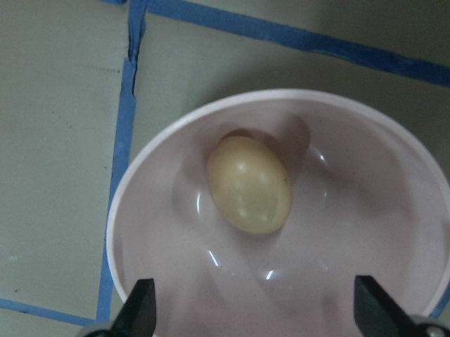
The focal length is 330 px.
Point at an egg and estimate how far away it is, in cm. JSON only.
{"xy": [249, 182], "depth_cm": 17.0}
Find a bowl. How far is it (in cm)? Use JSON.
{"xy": [369, 214], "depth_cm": 17.9}
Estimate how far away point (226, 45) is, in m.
0.176
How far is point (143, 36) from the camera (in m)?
0.177
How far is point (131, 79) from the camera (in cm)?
18.5
